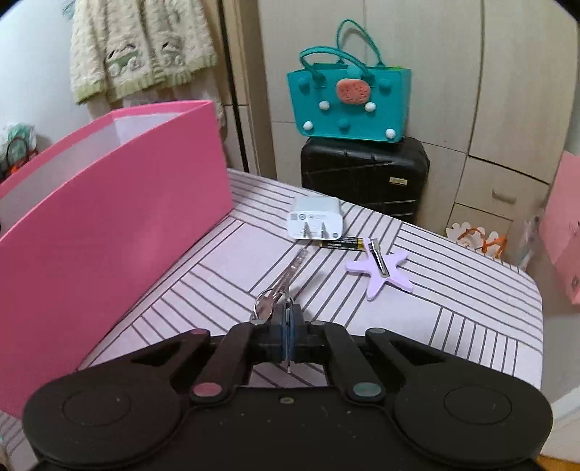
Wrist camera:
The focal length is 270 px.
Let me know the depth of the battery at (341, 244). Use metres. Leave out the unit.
0.211
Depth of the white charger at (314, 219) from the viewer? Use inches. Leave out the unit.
7.9
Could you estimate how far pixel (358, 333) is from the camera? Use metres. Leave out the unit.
0.160
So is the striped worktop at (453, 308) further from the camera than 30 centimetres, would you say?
nope
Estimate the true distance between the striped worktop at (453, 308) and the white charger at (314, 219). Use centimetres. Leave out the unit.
12.3
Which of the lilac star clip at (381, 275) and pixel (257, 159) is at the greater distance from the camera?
pixel (257, 159)
